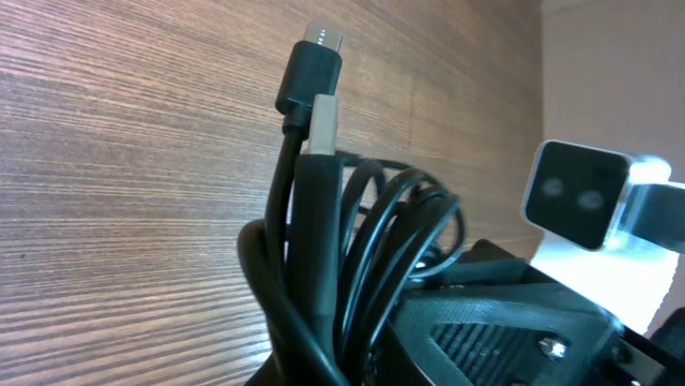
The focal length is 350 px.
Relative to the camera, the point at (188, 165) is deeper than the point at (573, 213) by 104 mm.
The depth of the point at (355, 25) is 371 mm.
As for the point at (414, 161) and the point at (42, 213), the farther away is the point at (414, 161).
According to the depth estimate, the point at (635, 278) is 139 mm from the camera.
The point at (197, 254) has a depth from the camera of 255 mm.
